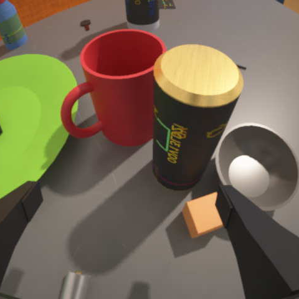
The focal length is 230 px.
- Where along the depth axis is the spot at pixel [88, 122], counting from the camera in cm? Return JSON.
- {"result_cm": 26.8}
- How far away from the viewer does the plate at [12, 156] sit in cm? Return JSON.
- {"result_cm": 24.0}
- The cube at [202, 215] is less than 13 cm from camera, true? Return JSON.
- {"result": false}
